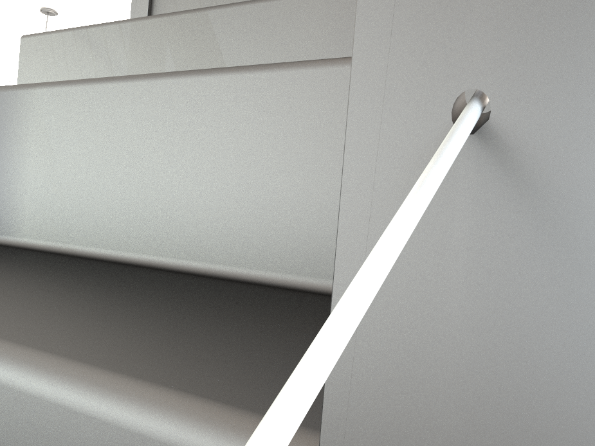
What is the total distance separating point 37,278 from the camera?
34 centimetres

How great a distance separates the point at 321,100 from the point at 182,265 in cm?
17

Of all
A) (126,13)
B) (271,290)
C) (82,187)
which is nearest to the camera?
(271,290)

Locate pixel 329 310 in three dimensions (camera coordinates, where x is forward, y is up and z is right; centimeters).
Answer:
(32, -5, 2)

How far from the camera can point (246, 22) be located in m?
0.74

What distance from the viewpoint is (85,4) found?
2.81 meters

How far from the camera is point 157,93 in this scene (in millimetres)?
480

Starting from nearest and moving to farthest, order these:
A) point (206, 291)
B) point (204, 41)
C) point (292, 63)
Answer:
1. point (206, 291)
2. point (292, 63)
3. point (204, 41)

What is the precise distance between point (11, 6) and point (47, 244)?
2894 mm

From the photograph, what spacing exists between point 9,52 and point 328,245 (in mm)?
4117

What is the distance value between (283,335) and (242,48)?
0.58m

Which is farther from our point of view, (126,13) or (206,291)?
(126,13)

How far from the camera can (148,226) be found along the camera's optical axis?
48 centimetres

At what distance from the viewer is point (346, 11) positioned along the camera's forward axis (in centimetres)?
67

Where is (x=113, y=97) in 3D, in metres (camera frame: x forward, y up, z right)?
(0.51, 0.11, -0.16)

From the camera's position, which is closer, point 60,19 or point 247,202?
point 247,202

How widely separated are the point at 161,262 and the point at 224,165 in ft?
0.32

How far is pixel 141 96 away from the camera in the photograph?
49 cm

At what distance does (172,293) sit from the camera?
33 cm

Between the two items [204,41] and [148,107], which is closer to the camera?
[148,107]

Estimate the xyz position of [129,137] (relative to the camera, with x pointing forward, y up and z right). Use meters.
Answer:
(0.49, 0.07, -0.15)

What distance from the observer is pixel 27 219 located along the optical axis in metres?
0.56

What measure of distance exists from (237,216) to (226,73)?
0.11m
